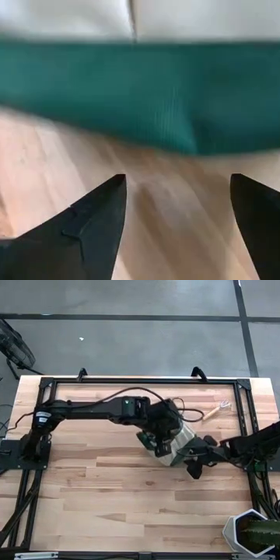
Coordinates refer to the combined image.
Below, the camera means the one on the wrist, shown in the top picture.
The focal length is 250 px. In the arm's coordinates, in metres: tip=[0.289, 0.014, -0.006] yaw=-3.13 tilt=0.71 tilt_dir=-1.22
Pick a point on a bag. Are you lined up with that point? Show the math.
Bag: at (162, 93)
Going straight down, the gripper lands at: (186, 185)
Offset right in the image: about -0.008 m
Offset up in the image: about 0.042 m
Image right, in the arm's axes = (cos(yaw), sin(yaw)) = (cos(-3.13), sin(-3.13)) = (-1.000, -0.012)
Image up, in the arm's axes = (-sin(yaw), cos(yaw)) = (0.012, -1.000)
Move = offset right * image right + offset up * image up = -0.008 * (-1.000, -0.012) + 0.042 * (0.012, -1.000) = (0.009, -0.042) m
New position = tip + move = (0.289, 0.014) + (0.009, -0.042) = (0.298, -0.028) m
Distance to move = sqrt(0.009^2 + (-0.042)^2) = 0.043 m
Lined up (within 0.02 m)? 0.043 >= 0.02, so no
